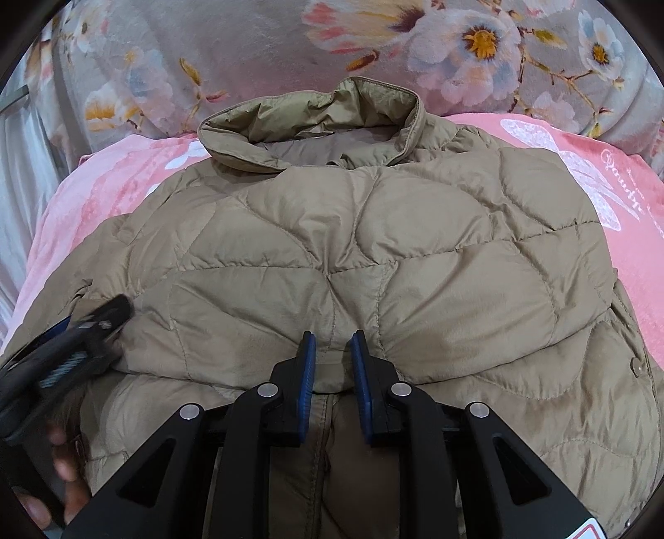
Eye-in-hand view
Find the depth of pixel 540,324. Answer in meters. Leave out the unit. 0.093
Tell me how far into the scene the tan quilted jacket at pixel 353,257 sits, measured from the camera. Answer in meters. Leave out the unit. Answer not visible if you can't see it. 0.131
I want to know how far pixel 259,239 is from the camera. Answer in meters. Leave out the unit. 0.140
